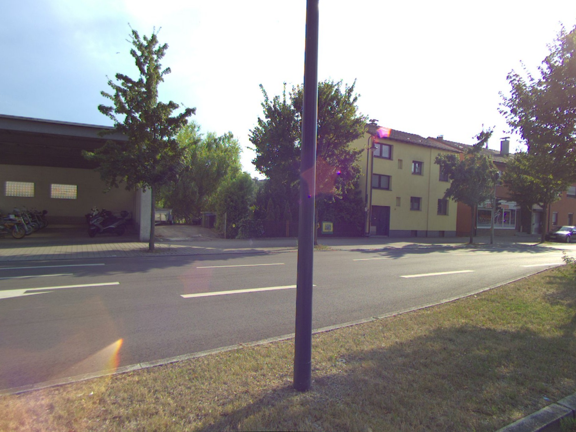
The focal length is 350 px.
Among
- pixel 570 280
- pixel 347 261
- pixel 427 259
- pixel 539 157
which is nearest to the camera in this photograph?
pixel 539 157

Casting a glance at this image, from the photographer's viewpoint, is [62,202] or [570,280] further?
[62,202]

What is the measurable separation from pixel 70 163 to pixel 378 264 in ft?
91.6

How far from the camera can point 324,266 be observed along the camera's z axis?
11.0 meters

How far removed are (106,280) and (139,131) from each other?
7.62 m

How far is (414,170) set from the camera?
28.8 m

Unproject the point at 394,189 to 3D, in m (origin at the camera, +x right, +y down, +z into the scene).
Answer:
(8.09, -1.97, 27.26)

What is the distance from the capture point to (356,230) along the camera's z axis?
26.3 meters

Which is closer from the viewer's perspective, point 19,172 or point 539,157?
point 539,157

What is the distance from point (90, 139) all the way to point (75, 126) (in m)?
4.05

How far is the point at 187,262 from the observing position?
10623 millimetres

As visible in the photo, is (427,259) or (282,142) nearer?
(427,259)

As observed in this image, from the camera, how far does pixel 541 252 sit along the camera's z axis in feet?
58.1

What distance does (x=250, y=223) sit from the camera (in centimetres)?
2073

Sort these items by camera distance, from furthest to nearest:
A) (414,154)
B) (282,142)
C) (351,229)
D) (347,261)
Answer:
1. (414,154)
2. (351,229)
3. (282,142)
4. (347,261)

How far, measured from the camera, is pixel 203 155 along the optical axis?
94.1ft

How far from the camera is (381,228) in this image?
26.9 meters

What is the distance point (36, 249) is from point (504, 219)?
39799 mm

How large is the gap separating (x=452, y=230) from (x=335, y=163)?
21.3 metres

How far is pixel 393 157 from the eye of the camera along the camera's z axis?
2699 centimetres

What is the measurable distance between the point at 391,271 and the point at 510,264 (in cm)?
522

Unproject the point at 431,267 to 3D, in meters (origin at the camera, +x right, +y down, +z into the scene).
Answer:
(4.33, 1.50, 10.82)

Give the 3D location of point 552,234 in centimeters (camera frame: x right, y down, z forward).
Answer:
(2377, 163, 3266)
